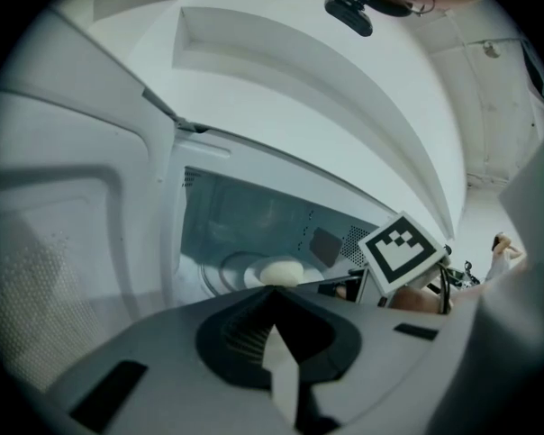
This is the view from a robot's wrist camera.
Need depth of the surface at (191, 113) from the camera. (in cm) About 32.1 centimeters from the camera.
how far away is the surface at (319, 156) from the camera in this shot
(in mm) Roughly 459 millimeters.
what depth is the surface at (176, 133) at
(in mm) I'd say 77 millimeters.
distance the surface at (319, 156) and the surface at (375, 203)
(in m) It's about 0.373 meters.
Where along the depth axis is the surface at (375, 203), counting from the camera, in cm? 15.0 centimeters from the camera.
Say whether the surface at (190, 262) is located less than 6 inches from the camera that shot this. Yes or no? no
